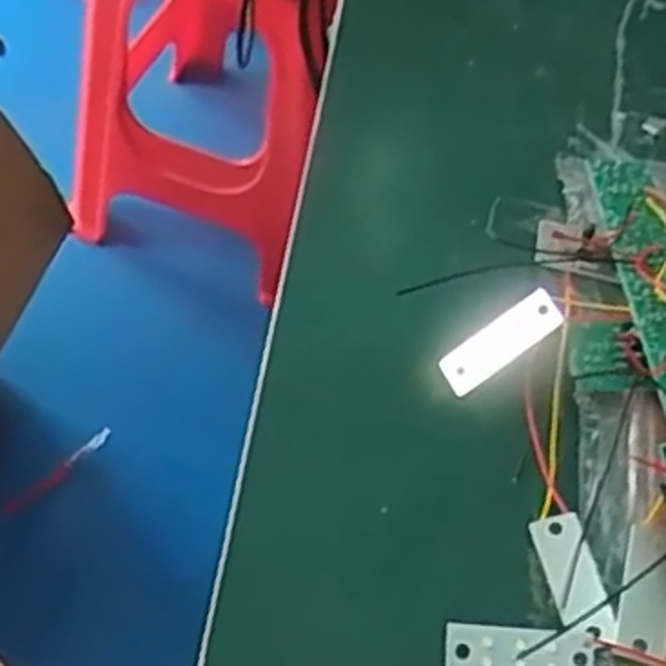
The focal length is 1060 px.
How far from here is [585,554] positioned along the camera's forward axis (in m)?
0.341

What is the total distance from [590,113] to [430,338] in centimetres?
15.2

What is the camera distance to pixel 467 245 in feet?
1.413

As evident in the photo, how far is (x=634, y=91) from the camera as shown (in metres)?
0.488

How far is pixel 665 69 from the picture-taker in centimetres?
49.4

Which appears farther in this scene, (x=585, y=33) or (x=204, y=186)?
(x=204, y=186)

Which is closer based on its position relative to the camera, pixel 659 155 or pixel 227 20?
pixel 659 155

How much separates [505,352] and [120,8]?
940 mm

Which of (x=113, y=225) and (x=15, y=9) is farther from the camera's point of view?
(x=15, y=9)

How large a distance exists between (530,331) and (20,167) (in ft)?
2.258

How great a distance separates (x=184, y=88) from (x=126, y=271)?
1.137 ft

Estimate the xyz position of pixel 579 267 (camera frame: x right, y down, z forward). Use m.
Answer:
(0.093, -0.024, 0.401)

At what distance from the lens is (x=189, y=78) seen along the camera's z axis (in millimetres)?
1654

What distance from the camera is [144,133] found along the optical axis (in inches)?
50.17

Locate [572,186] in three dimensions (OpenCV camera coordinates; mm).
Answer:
(98, -60, 438)

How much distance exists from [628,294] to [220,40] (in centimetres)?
129.3

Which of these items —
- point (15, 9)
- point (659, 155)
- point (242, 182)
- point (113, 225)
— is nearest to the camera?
point (659, 155)

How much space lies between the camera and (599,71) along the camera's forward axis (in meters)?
0.491

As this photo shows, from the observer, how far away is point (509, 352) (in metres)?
0.376

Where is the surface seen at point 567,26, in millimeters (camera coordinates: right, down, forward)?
(110, -144, 504)

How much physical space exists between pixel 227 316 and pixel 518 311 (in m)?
0.998

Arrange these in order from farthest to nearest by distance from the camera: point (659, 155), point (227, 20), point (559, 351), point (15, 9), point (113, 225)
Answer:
1. point (15, 9)
2. point (227, 20)
3. point (113, 225)
4. point (659, 155)
5. point (559, 351)

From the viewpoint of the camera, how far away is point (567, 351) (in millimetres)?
368
